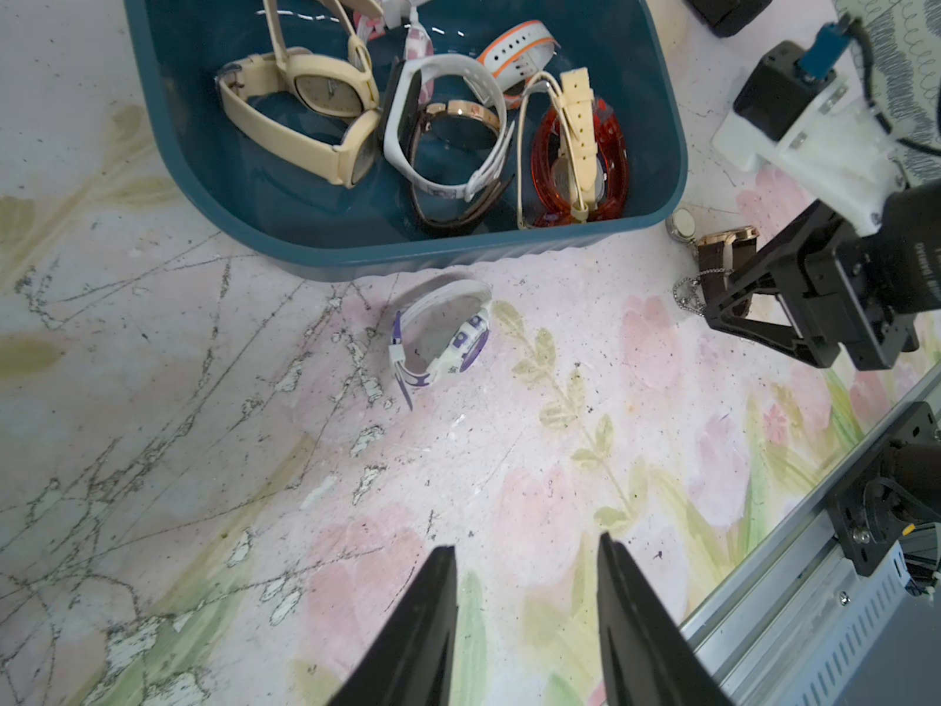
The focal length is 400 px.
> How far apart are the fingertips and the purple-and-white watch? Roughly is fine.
0.12 meters
